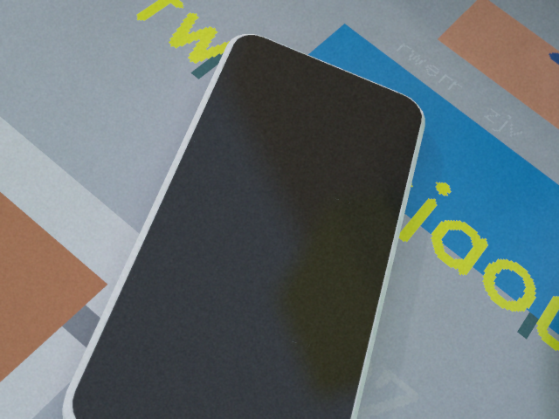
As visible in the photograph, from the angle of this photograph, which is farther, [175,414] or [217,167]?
[217,167]

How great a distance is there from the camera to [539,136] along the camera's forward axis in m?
0.308

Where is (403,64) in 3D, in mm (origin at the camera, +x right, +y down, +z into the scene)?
(46, -54, 309)

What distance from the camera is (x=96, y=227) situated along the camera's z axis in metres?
0.239

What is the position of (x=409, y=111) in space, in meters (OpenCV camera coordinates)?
(0.044, -0.034, 0.285)

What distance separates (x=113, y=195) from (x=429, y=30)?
0.147m

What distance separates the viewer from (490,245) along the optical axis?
274 mm

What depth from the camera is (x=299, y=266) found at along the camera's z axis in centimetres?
24.1

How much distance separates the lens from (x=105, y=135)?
25.7cm

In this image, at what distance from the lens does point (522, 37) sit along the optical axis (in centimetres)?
33.6

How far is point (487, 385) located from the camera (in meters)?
0.246

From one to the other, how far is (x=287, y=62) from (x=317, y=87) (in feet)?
0.045

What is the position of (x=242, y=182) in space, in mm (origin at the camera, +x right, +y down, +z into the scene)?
(-11, -8, 251)

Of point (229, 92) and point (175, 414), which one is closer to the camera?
point (175, 414)

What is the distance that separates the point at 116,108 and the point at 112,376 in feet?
0.302

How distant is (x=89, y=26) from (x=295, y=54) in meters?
0.070

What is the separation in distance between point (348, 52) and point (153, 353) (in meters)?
0.142

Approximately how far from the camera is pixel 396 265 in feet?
0.853

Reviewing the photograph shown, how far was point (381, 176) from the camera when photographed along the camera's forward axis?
0.875 ft

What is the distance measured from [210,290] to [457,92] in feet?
0.437

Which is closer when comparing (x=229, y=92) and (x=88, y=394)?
(x=88, y=394)
